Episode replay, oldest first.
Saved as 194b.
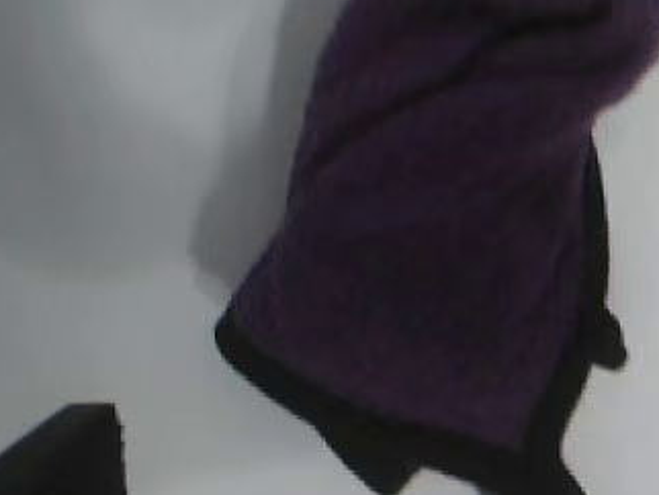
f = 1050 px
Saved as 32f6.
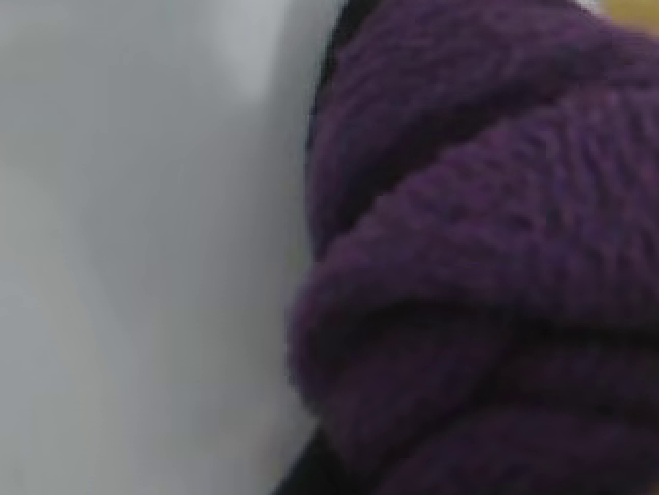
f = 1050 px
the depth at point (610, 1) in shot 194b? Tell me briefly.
The depth is 136 millimeters.

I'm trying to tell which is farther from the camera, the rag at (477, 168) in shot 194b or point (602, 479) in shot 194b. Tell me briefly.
My answer is point (602, 479) in shot 194b.

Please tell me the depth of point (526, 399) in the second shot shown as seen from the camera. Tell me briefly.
Maybe 95 millimeters.

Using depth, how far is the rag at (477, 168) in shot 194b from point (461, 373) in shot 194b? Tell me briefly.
That's roughly 35 millimeters.

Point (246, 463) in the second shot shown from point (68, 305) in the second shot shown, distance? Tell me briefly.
Estimated: 32 millimeters.

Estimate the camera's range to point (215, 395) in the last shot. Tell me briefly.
145 millimeters, roughly.

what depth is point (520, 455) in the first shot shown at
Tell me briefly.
171 millimeters or so.

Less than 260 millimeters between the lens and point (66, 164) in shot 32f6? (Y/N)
Y

